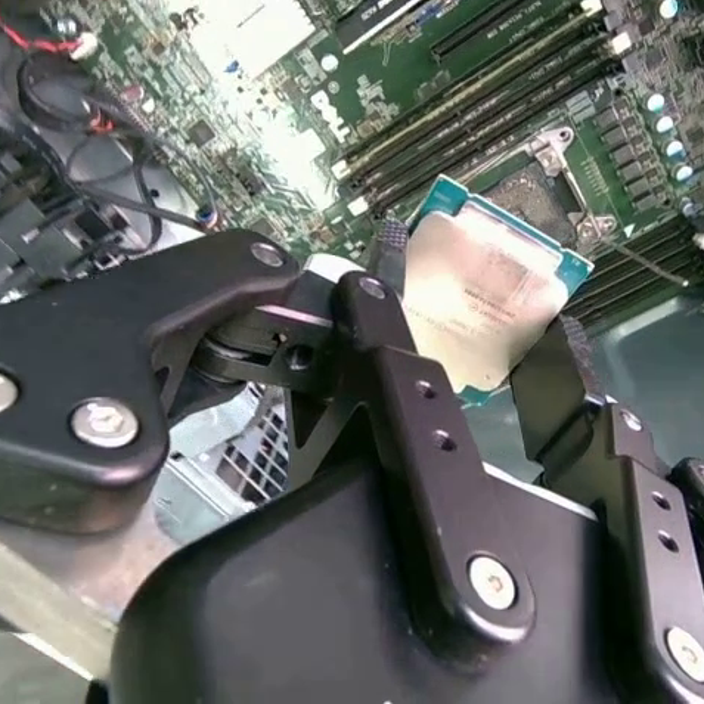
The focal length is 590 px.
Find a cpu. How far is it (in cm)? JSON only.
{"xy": [492, 291], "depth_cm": 14.4}
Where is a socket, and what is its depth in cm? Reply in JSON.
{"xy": [548, 179], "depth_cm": 31.2}
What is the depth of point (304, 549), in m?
0.063
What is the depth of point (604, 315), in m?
0.352
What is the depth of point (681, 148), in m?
0.297
